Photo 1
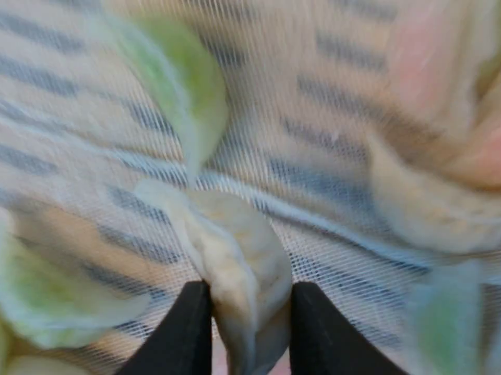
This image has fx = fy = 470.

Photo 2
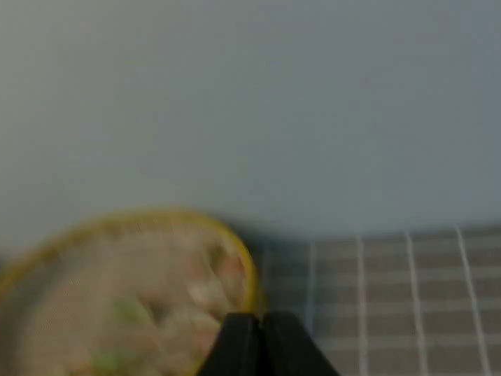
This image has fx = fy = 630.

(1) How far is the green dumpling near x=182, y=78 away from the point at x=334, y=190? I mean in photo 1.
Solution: 6.2 cm
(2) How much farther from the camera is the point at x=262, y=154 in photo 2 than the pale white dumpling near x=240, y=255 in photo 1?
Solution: 47.9 cm
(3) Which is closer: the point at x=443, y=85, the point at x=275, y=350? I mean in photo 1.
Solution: the point at x=275, y=350
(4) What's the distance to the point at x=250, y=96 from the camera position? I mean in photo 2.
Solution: 54.4 cm
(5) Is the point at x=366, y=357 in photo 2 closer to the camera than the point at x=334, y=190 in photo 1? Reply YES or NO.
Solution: NO
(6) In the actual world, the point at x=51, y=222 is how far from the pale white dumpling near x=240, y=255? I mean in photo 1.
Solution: 8.3 cm
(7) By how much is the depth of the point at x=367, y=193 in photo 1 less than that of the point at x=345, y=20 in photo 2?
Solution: 33.7 cm
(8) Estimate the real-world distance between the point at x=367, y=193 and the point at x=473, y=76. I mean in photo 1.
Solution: 4.6 cm
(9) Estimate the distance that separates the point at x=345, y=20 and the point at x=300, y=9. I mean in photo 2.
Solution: 3.6 cm
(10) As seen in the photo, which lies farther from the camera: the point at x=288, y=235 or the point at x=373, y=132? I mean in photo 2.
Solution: the point at x=288, y=235
